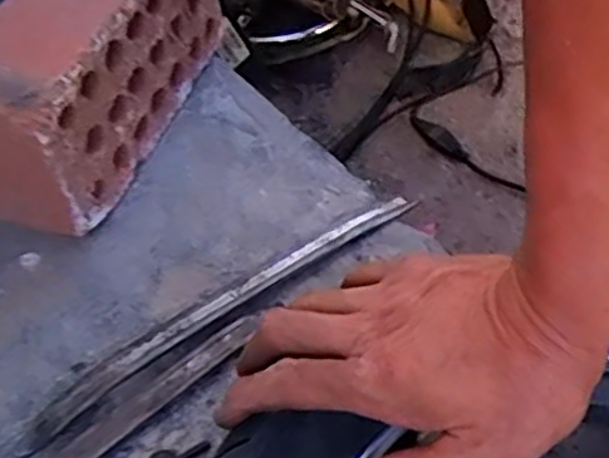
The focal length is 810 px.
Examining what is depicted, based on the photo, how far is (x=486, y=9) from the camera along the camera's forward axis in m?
1.275

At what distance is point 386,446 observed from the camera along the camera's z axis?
36.0 centimetres

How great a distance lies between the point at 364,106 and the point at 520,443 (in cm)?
88.0

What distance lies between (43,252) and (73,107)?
0.106 m

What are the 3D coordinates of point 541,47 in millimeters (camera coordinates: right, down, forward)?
(84, -64, 281)

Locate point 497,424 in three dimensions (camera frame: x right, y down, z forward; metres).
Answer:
(0.078, 0.079, 0.323)

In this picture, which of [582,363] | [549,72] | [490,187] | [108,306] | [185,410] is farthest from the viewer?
[490,187]

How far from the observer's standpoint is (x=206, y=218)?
21.32 inches

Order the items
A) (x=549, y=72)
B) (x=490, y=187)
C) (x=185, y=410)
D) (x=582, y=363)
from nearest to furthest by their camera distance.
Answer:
(x=549, y=72) < (x=582, y=363) < (x=185, y=410) < (x=490, y=187)

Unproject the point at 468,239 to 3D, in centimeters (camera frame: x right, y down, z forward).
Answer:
(20.1, 1.2, 98.3)

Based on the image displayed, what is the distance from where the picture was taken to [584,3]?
0.259 m

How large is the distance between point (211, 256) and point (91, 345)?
0.091m

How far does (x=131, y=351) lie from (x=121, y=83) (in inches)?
7.14

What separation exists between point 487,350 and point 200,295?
217 millimetres

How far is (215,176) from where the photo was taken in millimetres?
570

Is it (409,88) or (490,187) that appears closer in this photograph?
(490,187)

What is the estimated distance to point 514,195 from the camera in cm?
104.3

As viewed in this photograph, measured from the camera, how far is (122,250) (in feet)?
1.752

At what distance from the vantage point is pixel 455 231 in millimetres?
994

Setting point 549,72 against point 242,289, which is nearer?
point 549,72

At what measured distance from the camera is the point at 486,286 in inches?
14.27

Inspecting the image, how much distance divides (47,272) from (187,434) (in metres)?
0.159

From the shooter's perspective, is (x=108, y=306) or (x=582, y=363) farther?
(x=108, y=306)
